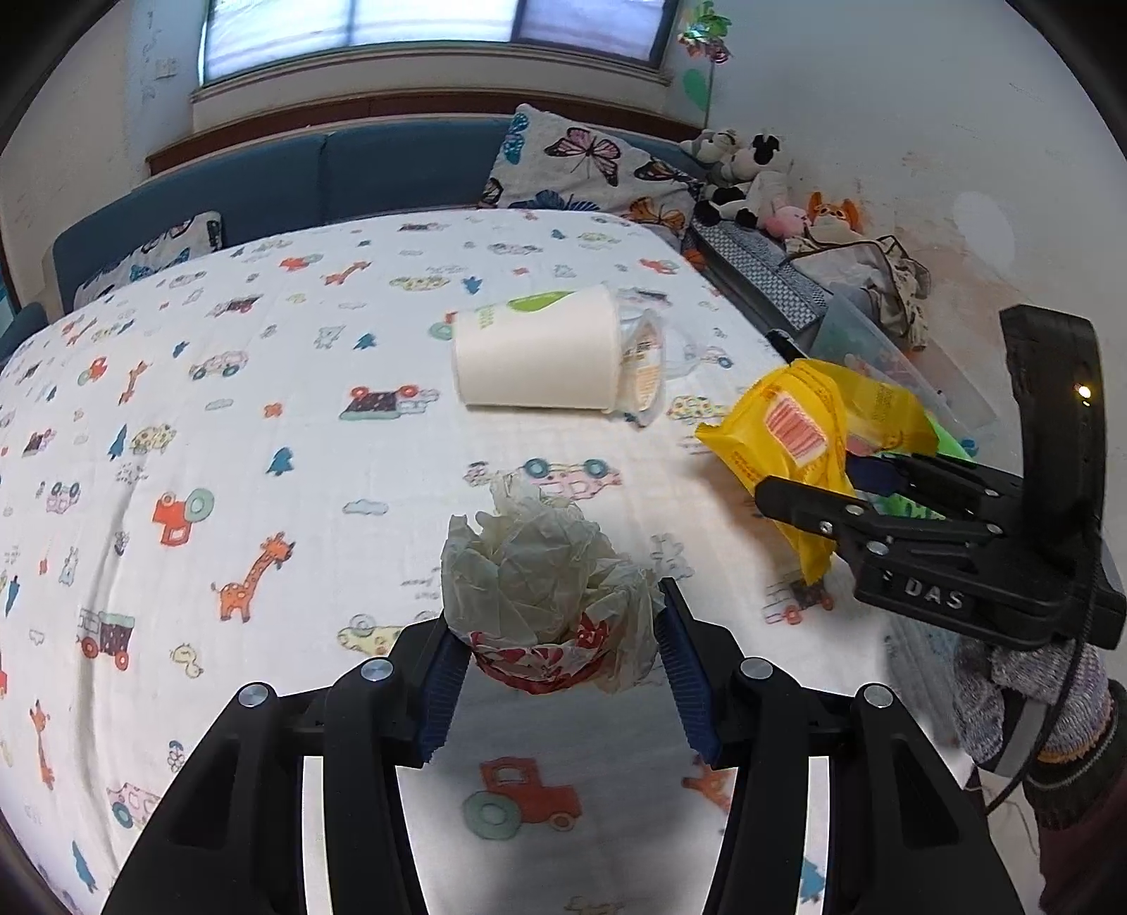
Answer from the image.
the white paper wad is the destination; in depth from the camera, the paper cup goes closer
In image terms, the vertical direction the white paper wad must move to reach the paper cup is up.
